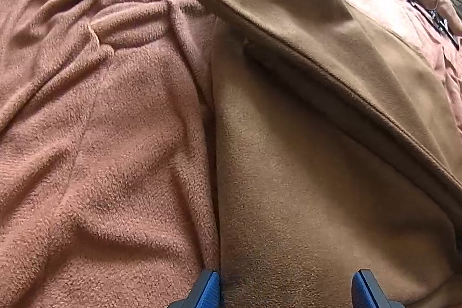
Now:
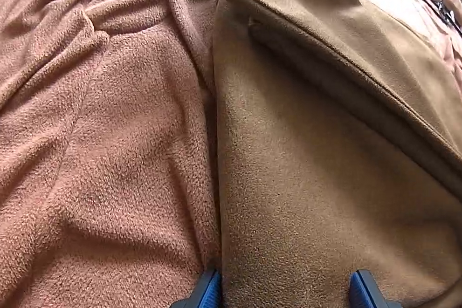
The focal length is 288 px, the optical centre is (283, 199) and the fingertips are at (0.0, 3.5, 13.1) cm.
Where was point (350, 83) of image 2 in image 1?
[338, 99]
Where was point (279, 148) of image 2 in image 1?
[272, 160]
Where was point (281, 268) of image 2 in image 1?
[274, 269]
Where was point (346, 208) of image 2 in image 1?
[336, 215]
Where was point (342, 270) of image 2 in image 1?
[334, 270]
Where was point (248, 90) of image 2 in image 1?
[244, 106]
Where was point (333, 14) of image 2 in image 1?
[325, 30]
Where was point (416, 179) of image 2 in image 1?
[402, 190]
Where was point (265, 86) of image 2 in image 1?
[260, 103]
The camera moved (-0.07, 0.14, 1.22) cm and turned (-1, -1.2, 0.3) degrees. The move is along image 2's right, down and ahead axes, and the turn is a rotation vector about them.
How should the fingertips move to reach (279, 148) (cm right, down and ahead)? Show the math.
In image 1: (272, 160)
Lens distortion: small
Without the rotation = (272, 160) rotated by (1, 1.2, -0.3) degrees = (278, 155)
Shift in y = 155 − 148 = 7 px, too small to triangulate
Depth ≈ 12.6 cm
Right of the camera = (x − centre x) × depth / focal length = (279 − 283) × 12.6 / 288 = -0.2 cm
Down from the camera = (y − centre y) × depth / focal length = (148 − 199) × 12.6 / 288 = -2.2 cm
Offset = (right, down, depth) − fingertips = (-0.2, -2.2, 12.6) − (0.0, 3.5, 13.1) = (-0.2, -5.7, -0.5) cm
Between the fingers? no
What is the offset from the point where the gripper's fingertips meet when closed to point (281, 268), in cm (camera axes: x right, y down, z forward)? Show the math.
In image 1: (274, 269)
Lens distortion: small
Without the rotation = (274, 269) rotated by (1, 1.2, -0.3) degrees = (280, 264)
Shift in y = 264 − 268 = -4 px, too small to triangulate
Depth ≈ 11.3 cm
Right of the camera = (x − centre x) × depth / focal length = (281 − 283) × 11.3 / 288 = -0.1 cm
Down from the camera = (y − centre y) × depth / focal length = (268 − 199) × 11.3 / 288 = 2.7 cm
Offset = (right, down, depth) − fingertips = (-0.1, 2.7, 11.3) − (0.0, 3.5, 13.1) = (-0.1, -0.8, -1.8) cm
Between the fingers? maybe
